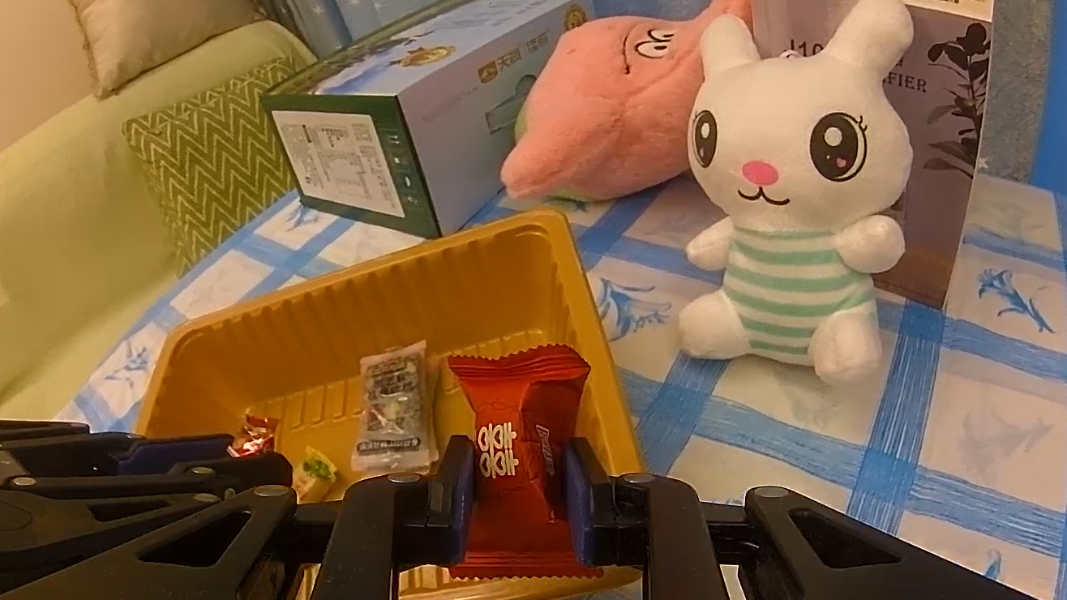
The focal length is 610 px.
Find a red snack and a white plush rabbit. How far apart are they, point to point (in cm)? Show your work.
Red snack: pixel (526, 395), depth: about 14.0 cm
White plush rabbit: pixel (801, 146), depth: about 24.0 cm
Offset in the image plane: about 15.2 cm
Depth offset = 24.0 - 14.0 = 10.0 cm
Total distance = sqrt(offset in the image plane^2 + depth offset^2) = sqrt(15.2^2 + 10.0^2) = 18.2 cm
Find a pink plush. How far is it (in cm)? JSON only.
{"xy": [602, 124], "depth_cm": 39.0}
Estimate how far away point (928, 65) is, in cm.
23.2
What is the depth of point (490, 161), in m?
0.491
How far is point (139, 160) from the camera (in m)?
1.085
